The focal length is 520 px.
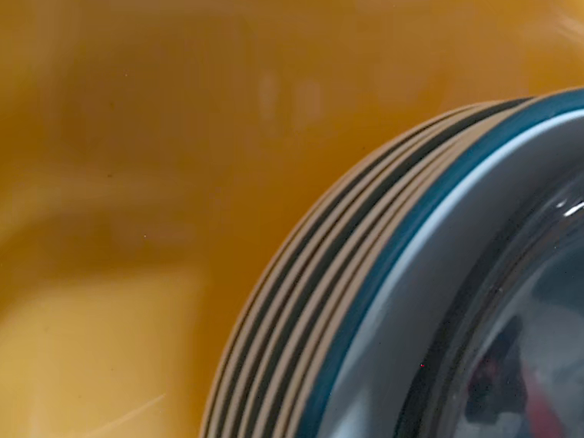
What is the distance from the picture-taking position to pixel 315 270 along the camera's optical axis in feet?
0.33

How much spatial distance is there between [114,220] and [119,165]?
0.01m

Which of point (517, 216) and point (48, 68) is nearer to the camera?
point (517, 216)

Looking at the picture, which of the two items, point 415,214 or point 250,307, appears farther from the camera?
point 250,307

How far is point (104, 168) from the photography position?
0.413 ft

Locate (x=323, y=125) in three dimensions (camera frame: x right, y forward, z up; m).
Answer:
(0.009, 0.142, 0.023)

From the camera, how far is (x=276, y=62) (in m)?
0.14

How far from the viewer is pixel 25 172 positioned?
0.12 meters

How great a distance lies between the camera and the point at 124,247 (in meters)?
0.13

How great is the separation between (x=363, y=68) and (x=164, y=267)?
7.0 centimetres

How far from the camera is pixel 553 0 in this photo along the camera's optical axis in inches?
6.38

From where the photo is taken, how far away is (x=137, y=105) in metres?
0.13

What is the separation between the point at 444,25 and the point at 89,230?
0.11 meters

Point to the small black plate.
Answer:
[563,391]

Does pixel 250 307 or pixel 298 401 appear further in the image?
pixel 250 307

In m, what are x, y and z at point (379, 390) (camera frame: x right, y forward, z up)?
(0.016, 0.090, -0.029)

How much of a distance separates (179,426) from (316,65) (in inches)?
3.65

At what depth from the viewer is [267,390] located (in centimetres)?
9.8
